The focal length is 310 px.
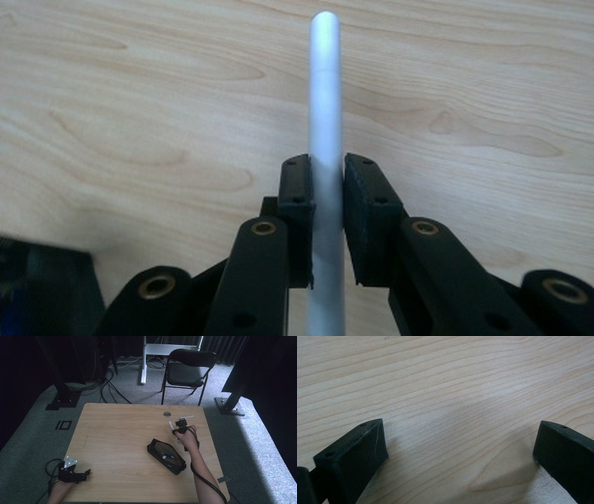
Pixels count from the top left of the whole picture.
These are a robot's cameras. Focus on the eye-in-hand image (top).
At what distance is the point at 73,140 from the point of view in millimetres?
181

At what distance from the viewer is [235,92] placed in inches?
7.15

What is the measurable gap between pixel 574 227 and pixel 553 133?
0.048 meters

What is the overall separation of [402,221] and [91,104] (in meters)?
0.199

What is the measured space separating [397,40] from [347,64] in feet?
0.111

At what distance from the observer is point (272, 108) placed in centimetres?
17.6

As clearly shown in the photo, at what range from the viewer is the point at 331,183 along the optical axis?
0.343ft

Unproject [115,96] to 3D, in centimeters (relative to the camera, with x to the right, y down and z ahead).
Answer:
(-11.3, -4.4, 18.9)

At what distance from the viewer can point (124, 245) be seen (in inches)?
6.22

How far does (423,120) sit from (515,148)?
0.048 metres

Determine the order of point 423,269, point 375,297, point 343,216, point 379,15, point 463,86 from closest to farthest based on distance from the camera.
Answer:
point 423,269
point 343,216
point 375,297
point 463,86
point 379,15

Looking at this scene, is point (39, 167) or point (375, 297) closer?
point (375, 297)

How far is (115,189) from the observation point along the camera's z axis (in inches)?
6.64

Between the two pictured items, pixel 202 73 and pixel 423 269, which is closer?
pixel 423 269

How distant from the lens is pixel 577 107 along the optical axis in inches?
6.28

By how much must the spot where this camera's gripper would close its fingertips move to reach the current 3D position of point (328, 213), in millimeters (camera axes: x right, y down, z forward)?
(2, 8, -13)

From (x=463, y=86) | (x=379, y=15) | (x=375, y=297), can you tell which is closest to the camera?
(x=375, y=297)

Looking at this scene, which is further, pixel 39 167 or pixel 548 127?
pixel 39 167

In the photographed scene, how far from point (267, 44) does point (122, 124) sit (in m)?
0.102

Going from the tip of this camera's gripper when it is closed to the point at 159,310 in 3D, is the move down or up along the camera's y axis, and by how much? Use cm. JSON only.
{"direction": "down", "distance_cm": 1.9}

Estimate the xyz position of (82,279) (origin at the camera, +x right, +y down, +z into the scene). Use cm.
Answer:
(-10.0, 5.2, 14.1)

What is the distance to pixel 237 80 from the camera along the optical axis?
18.4cm

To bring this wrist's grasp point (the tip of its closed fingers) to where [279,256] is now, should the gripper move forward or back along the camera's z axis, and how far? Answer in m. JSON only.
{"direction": "back", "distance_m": 0.048}

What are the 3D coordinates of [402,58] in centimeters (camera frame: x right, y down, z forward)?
(6.3, -6.5, 17.9)

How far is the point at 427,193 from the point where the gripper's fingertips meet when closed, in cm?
7.0

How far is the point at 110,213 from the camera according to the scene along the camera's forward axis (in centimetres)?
16.4

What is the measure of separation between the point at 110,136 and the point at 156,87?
0.040m
